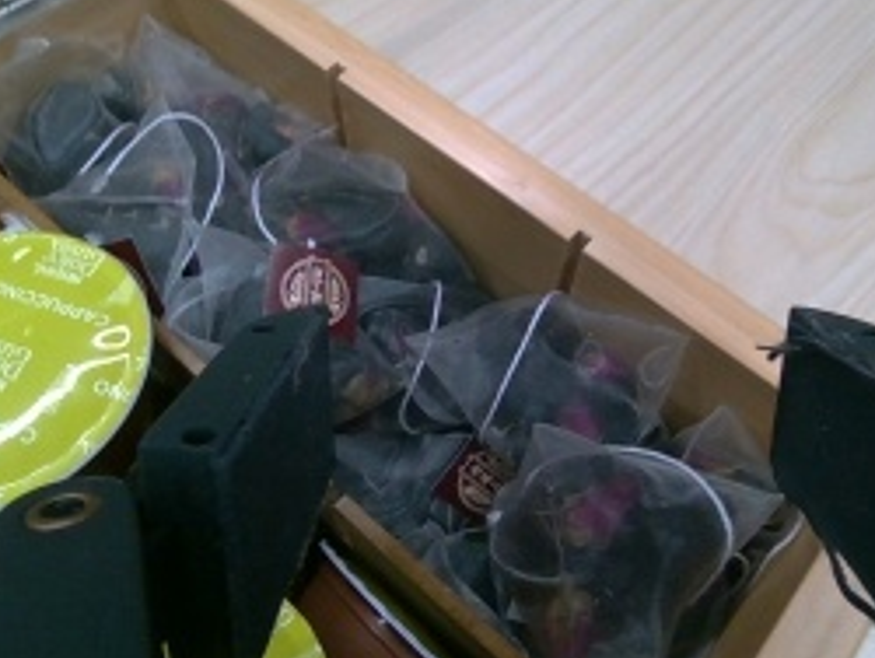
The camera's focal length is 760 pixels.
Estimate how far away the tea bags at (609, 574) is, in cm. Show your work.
Actual span: about 3.8 cm
Opposite edges: (498, 508), (681, 617)
Span in pixels = sqrt((681 - 498)^2 + (617 - 508)^2) = 213 px
Distance from the camera = focal length * actual span / span in pixels = 760 * 3.8 / 213 = 13.6 cm
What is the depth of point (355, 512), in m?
0.126
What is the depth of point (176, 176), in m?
0.173
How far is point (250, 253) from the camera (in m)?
0.165
